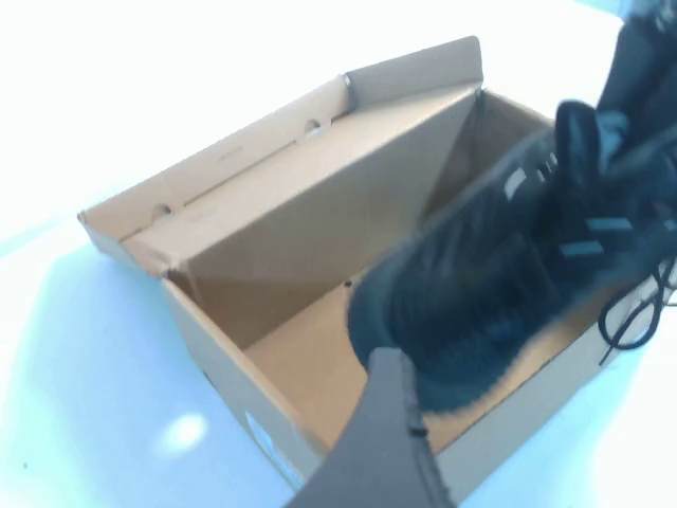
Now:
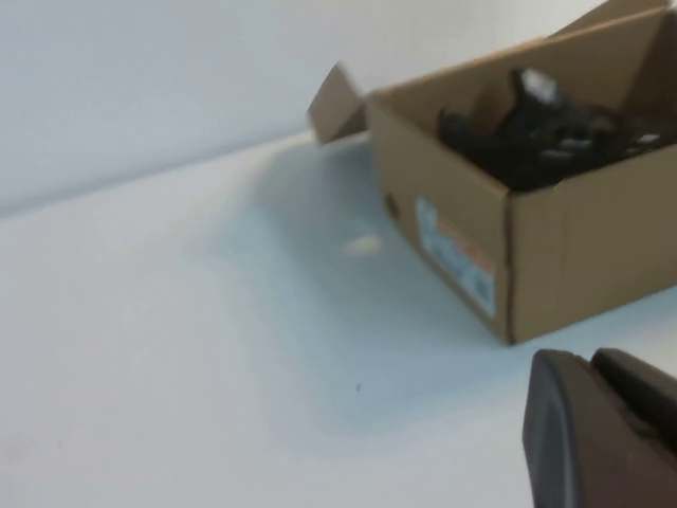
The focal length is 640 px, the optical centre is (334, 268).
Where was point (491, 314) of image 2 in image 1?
out of view
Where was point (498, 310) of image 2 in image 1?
out of view
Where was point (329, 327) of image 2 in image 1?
out of view
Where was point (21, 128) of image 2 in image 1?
out of view
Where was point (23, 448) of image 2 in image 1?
out of view
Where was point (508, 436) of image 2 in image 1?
out of view
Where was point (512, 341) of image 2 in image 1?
out of view
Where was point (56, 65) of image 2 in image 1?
out of view
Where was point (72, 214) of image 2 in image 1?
out of view
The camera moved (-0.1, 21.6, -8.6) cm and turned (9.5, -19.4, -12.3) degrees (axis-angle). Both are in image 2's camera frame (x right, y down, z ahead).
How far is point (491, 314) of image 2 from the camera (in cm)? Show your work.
In image 1: out of view, so can't triangulate
Depth ≈ 43.9 cm
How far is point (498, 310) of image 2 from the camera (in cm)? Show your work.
In image 1: out of view, so can't triangulate
Depth ≈ 42.3 cm
